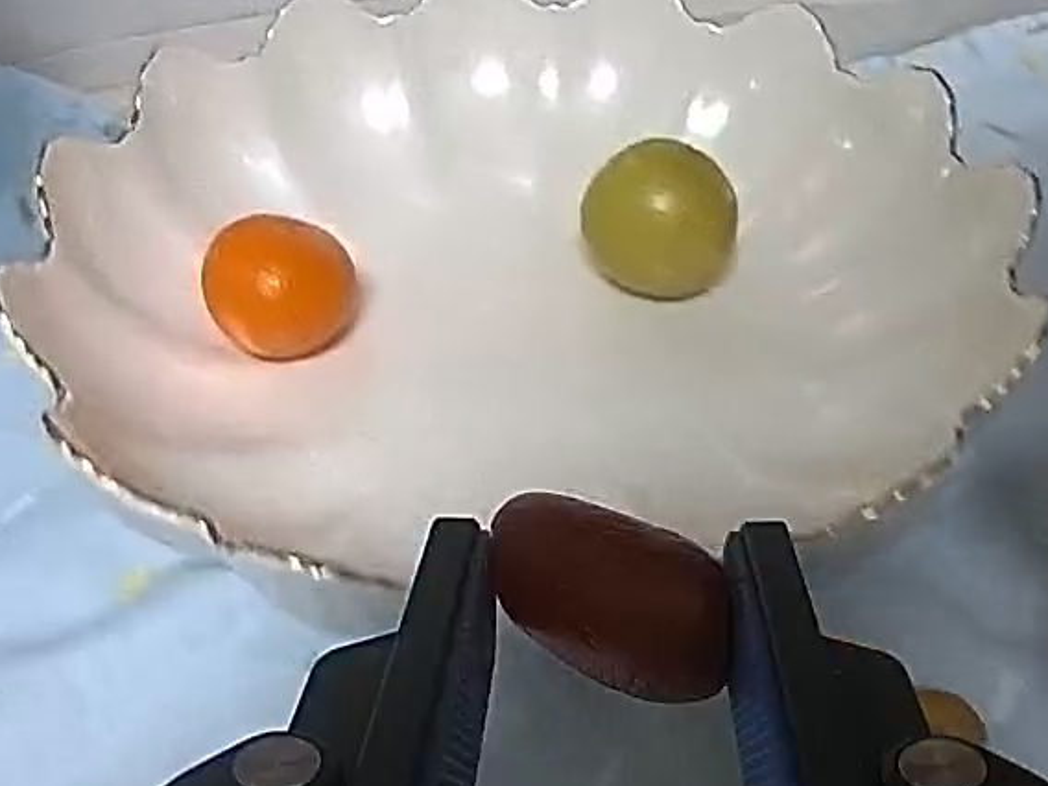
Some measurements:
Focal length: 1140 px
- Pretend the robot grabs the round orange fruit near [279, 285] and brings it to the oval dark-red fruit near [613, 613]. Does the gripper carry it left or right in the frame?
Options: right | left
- right
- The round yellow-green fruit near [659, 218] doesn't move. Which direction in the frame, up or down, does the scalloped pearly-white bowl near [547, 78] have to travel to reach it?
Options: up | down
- down
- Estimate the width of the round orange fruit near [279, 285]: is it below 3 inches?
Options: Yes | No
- Yes
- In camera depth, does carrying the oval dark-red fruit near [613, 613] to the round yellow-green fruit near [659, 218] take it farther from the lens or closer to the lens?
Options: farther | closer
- farther
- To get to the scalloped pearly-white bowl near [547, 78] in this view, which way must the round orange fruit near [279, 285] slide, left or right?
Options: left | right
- right
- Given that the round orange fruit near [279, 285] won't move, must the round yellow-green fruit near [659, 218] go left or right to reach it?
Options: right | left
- left
